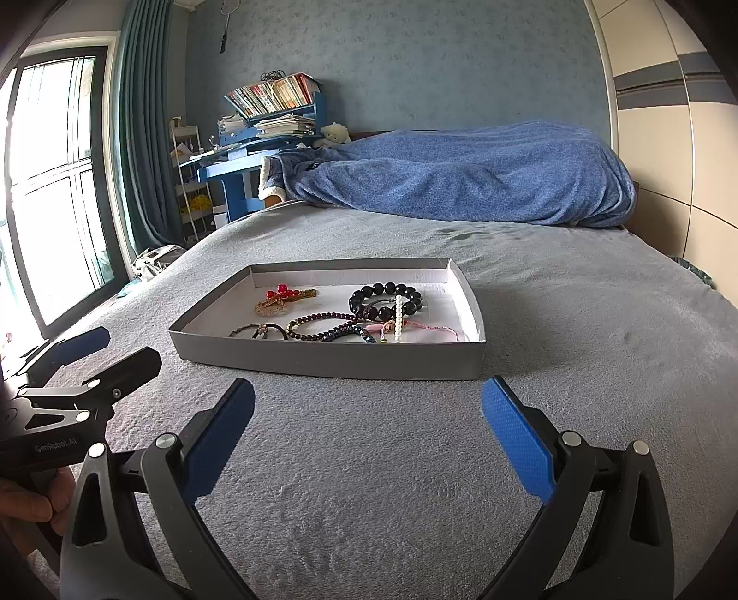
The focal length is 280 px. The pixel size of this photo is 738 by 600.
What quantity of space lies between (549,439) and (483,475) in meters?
0.095

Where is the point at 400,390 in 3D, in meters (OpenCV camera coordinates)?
(0.026, 0.067, 0.209)

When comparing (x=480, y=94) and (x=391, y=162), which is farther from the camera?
(x=480, y=94)

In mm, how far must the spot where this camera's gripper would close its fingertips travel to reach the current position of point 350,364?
86

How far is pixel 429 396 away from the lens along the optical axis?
201 mm

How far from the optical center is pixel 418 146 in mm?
1008

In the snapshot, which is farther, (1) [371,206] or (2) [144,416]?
(1) [371,206]

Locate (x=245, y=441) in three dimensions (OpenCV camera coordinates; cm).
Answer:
(-8.3, 9.6, 16.8)

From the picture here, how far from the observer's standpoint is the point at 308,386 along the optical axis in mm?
218

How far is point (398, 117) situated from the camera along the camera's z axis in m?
1.440

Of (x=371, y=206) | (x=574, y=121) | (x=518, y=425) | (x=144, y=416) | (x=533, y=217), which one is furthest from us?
(x=574, y=121)

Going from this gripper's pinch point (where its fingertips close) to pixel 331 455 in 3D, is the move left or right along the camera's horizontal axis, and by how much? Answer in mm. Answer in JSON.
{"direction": "left", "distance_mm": 23}

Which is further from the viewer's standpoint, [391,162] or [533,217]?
[391,162]

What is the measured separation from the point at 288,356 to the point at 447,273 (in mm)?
237

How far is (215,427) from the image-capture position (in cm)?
7.6

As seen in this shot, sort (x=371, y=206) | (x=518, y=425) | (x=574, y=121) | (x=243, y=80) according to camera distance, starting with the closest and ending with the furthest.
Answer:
1. (x=518, y=425)
2. (x=371, y=206)
3. (x=574, y=121)
4. (x=243, y=80)

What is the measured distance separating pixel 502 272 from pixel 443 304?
0.164 meters

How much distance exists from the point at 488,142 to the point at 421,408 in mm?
1077

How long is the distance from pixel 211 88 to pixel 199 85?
0.575 ft

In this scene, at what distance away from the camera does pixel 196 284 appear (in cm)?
43.3

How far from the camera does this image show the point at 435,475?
0.141 meters

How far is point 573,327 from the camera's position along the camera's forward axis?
25.6 centimetres

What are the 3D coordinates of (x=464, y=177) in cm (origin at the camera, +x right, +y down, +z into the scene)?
(31.8, -40.5, 81.4)

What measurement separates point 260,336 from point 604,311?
1.390 feet

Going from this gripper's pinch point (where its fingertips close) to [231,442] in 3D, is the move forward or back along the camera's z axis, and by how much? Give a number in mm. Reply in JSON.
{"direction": "back", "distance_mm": 45}

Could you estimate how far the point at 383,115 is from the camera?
1.449 meters

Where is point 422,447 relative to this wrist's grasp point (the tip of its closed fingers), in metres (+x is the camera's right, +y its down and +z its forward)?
(0.035, 0.055, 0.032)
